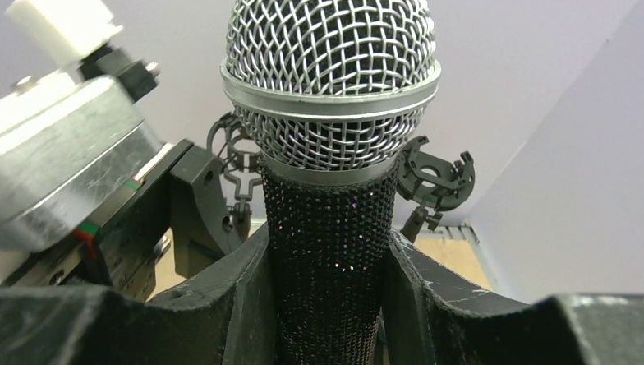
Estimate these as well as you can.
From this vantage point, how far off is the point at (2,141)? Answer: 75 mm
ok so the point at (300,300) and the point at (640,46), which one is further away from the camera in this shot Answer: the point at (640,46)
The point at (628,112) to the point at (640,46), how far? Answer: 85 mm
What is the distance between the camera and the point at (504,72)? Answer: 513 mm
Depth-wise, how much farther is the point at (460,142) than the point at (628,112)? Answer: 148 mm
